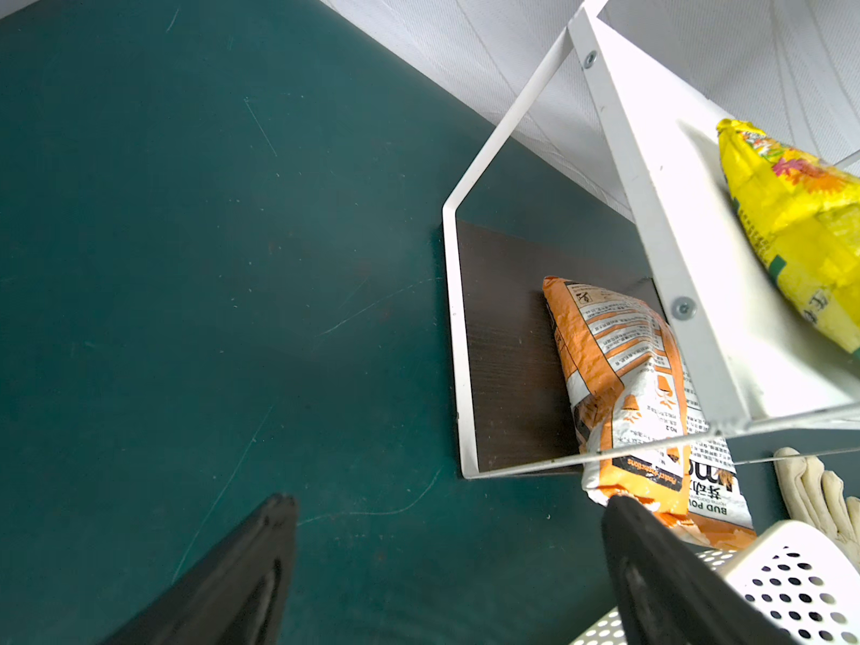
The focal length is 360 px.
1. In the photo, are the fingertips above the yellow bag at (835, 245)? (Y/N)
N
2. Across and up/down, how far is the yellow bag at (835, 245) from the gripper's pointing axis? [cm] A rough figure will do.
14 cm to the right / 5 cm up
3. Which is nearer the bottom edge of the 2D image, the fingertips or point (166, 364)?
the fingertips
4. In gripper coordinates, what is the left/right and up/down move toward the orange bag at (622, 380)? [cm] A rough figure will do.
12 cm to the right / 6 cm down
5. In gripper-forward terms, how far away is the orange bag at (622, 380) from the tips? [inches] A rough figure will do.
6 in
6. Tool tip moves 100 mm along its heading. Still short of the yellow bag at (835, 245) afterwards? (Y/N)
N
